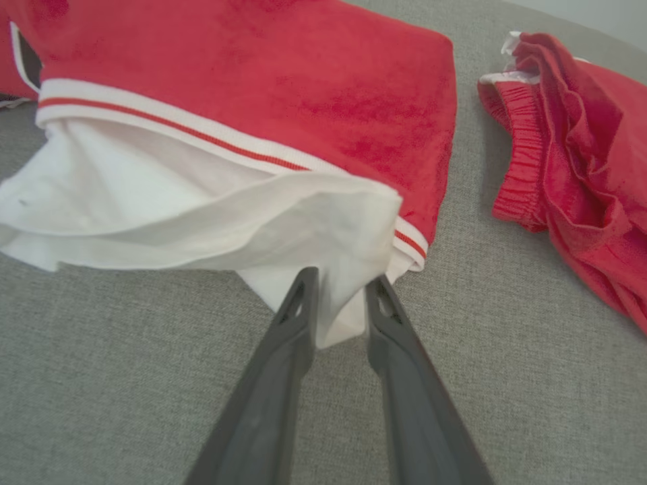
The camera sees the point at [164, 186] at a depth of 12.5 centimeters.
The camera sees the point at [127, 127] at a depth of 13.2 centimeters.
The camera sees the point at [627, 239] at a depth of 13.4 centimeters.
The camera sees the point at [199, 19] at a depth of 14.5 centimeters.
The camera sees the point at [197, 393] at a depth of 12.8 centimeters.
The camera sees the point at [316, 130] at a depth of 14.4 centimeters.
